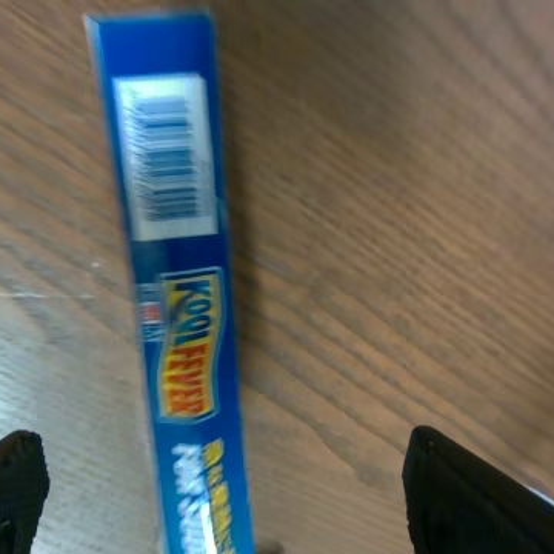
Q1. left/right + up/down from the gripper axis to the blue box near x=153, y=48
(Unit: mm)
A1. left: 12 millimeters; up: 70 millimeters

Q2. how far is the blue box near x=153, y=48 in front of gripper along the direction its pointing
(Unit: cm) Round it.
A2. ~4 centimeters

